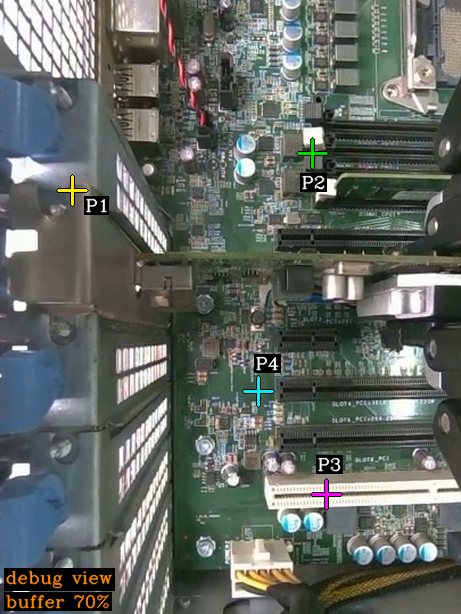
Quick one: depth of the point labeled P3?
0.172 m
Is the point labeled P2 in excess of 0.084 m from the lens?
yes
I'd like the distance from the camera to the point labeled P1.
0.078 m
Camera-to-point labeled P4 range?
0.185 m
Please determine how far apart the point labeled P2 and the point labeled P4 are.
0.097 m
